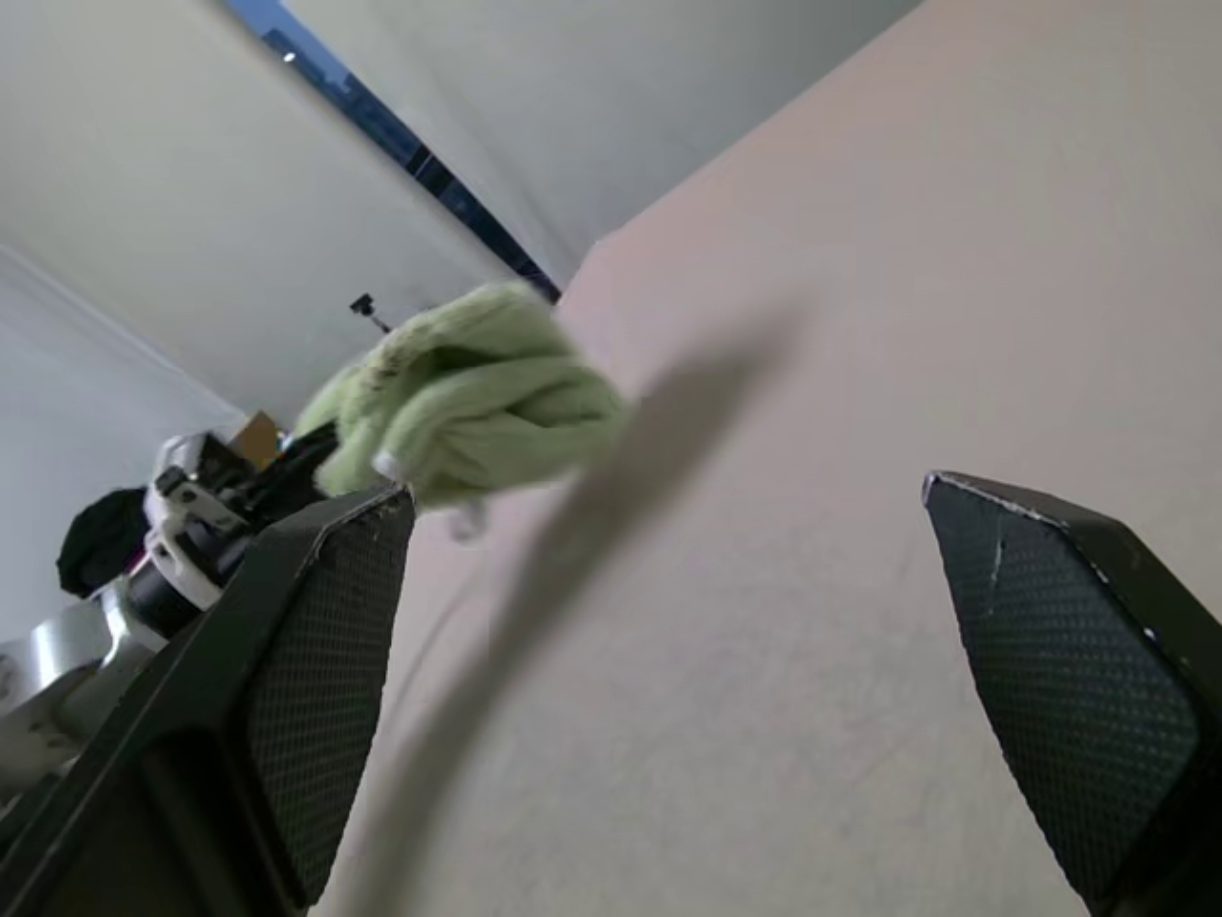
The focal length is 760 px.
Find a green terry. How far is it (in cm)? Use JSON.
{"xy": [478, 402], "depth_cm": 33.4}
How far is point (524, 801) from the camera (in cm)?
28.4
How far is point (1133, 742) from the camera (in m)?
0.064
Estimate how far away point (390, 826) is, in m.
0.356
